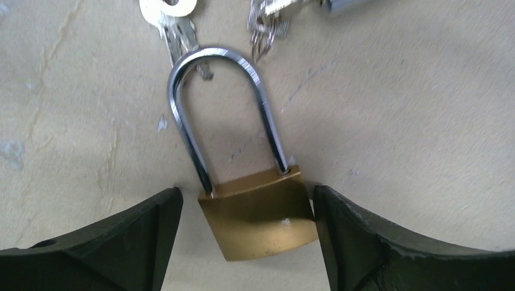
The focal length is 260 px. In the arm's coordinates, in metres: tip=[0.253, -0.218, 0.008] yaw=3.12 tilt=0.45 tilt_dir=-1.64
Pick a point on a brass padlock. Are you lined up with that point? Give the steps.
Brass padlock: pixel (261, 217)
Where the gripper would land: (247, 192)
Error right in the image ≈ 0.007 m
Error up in the image ≈ -0.012 m
Image right, in the arm's axes = (cos(yaw), sin(yaw)) = (cos(3.12), sin(3.12)) = (-1.000, 0.022)
Image up, in the arm's axes = (-sin(yaw), cos(yaw)) = (-0.022, -1.000)
Move = error right · image right + error up · image up = 0.007 · (-1.000, 0.022) + (-0.012) · (-0.022, -1.000) = (-0.007, 0.012) m
Target = tip + move = (0.253, -0.218) + (-0.007, 0.012) = (0.246, -0.206) m
Distance to move = √((-0.007)² + 0.012²) = 0.014 m
Lined up (within 0.02 m)? 0.014 < 0.02, so yes
